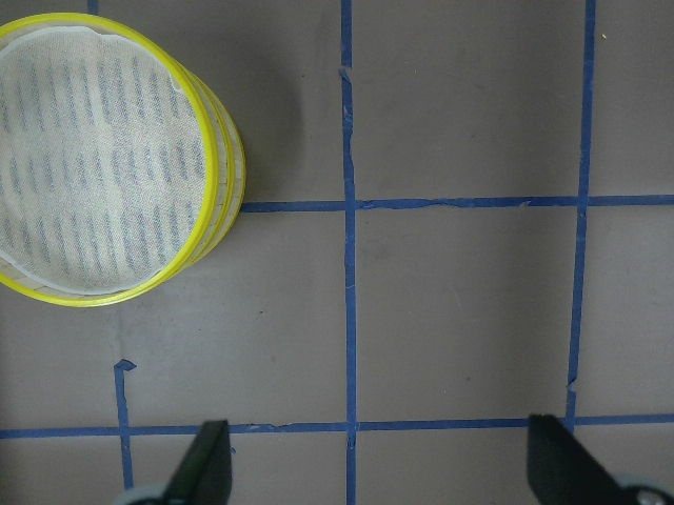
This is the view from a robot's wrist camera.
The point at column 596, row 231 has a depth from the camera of 49.7 centimetres.
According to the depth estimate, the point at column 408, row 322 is 50.9 centimetres from the camera.
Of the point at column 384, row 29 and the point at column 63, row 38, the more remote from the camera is the point at column 384, row 29.
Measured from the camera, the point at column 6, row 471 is 53.0 centimetres away.
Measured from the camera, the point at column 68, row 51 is 37.5 centimetres away.
